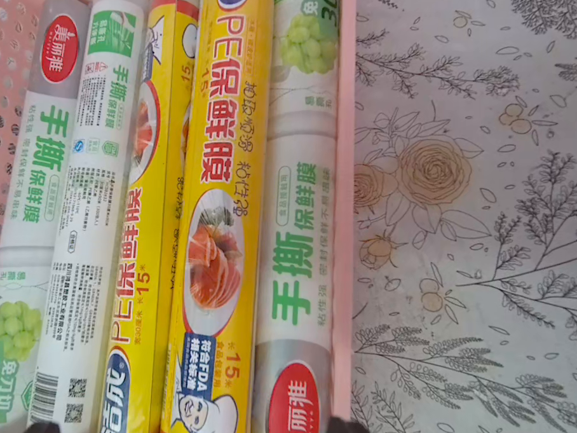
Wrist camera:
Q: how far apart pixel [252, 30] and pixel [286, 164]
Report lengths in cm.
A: 7.2
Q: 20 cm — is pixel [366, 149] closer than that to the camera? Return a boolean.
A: False
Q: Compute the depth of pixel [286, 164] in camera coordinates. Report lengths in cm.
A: 24.3
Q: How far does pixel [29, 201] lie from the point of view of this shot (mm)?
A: 263
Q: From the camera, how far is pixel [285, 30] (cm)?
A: 25.9
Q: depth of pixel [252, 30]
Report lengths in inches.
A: 9.4
